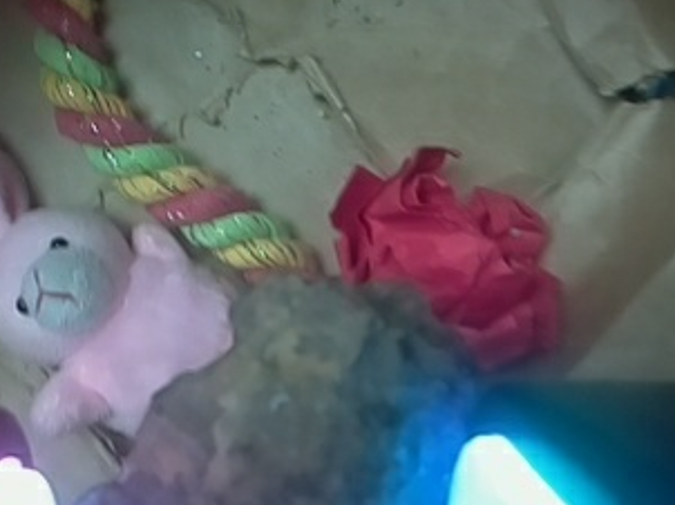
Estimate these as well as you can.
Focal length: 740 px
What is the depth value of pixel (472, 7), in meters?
0.216 meters.
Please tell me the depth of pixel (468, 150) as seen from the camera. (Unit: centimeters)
That's 21.5 centimeters.
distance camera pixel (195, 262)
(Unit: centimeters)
Maybe 18.8 centimeters.
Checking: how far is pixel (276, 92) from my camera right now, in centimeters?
Looks like 21.1 centimeters.
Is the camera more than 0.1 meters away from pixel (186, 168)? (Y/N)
Y.
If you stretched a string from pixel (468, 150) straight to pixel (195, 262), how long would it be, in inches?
Around 3.3 inches, point to point.
